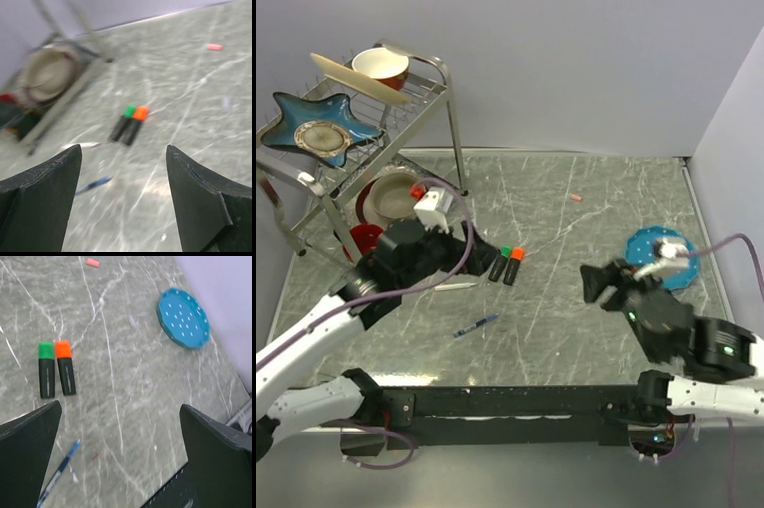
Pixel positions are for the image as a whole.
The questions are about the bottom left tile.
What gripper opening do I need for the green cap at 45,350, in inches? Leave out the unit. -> 1.0
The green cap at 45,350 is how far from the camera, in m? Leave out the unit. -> 0.374
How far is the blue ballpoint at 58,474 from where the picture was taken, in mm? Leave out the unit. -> 333
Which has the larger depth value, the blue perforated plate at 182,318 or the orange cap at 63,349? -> blue perforated plate
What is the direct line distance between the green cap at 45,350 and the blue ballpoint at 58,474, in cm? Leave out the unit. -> 21.5
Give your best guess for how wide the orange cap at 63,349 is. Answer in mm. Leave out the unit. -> 28
